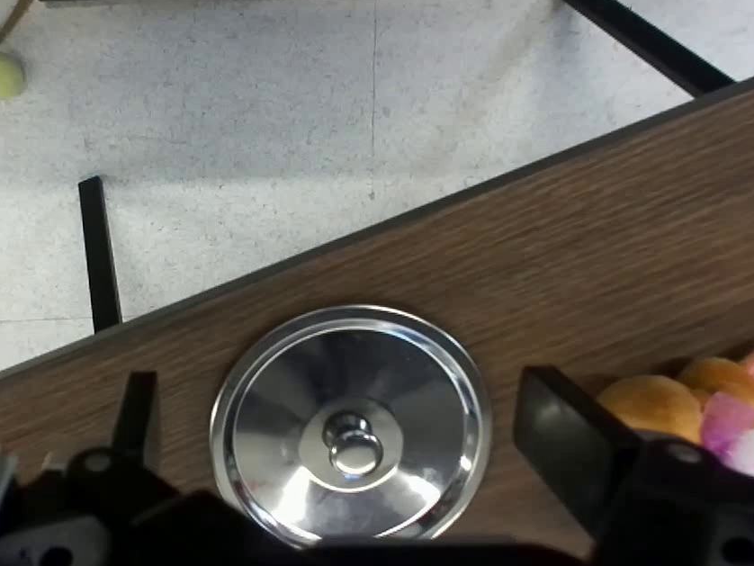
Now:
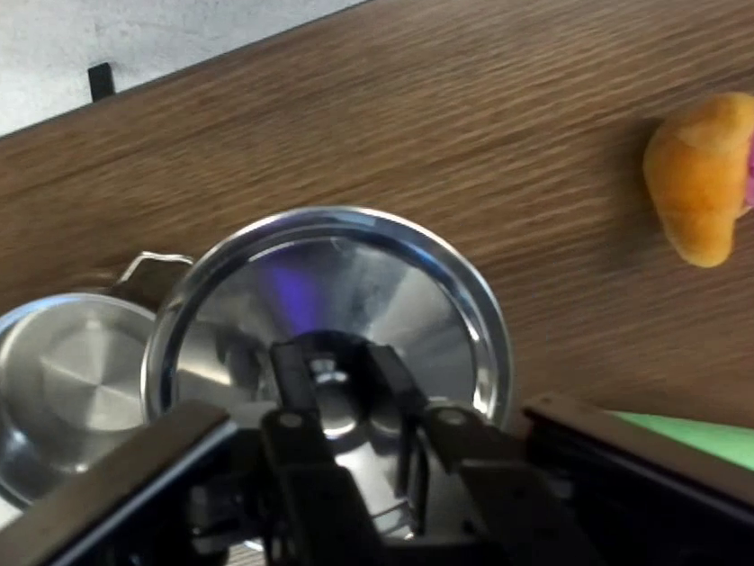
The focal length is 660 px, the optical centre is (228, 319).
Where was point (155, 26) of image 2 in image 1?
[143, 140]
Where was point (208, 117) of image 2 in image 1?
[113, 391]
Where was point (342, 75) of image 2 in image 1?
[253, 344]
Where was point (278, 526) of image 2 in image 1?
on the gripper
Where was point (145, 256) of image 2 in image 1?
hidden
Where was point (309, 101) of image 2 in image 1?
[220, 371]
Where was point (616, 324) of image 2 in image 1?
out of view
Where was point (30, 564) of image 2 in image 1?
on the gripper
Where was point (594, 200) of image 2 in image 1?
hidden
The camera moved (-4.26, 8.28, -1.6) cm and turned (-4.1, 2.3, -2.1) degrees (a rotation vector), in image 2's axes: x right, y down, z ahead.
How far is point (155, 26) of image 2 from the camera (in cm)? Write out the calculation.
In image 1: (143, 140)
Lens distortion: small
Corrected for the turn = (143, 140) rotated by (4.1, -2.3, 2.1) degrees = (121, 83)
Shift in y = 83 − 26 = 57 px
Pixels from centre = 83 − 319 = -236 px
Depth = (focal length × move down − pixels from centre × move ahead) ÷ shift = (660 × 8.28 − (-236) × (-1.6)) ÷ 57 = (5464.8 − 377.6) ÷ 57 = 5087.2 ÷ 57 = 89.2 cm
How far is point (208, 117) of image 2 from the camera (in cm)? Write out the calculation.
In image 1: (113, 391)
Lens distortion: small
Corrected for the turn = (113, 391) rotated by (4.1, -2.3, 2.1) degrees = (84, 339)
Shift in y = 339 − 117 = 222 px
Pixels from centre = 339 − 319 = 20 px
Depth = (focal length × move down − pixels from centre × move ahead) ÷ shift = (660 × 8.28 − 20 × (-1.6)) ÷ 222 = (5464.8 − (-32)) ÷ 222 = 5496.8 ÷ 222 = 24.8 cm
